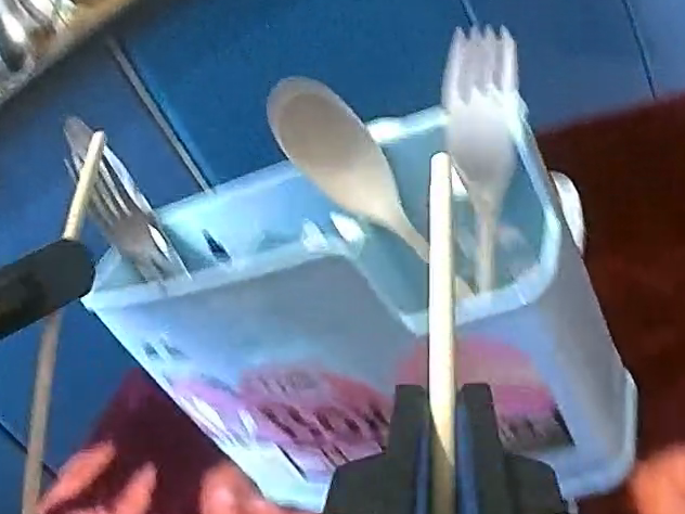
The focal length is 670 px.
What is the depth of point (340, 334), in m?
0.210
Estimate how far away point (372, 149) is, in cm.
23.4
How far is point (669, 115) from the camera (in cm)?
43.3
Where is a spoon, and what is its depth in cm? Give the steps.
Pixel: (343, 156)
Edges: (325, 196), (379, 145)
Apparent size = sqrt((379 - 325)**2 + (196 - 145)**2) = 74 px
True size ~ 2.6 cm
Depth = focal length * true size / apparent size = 670 * 2.6 / 74 = 23.5 cm
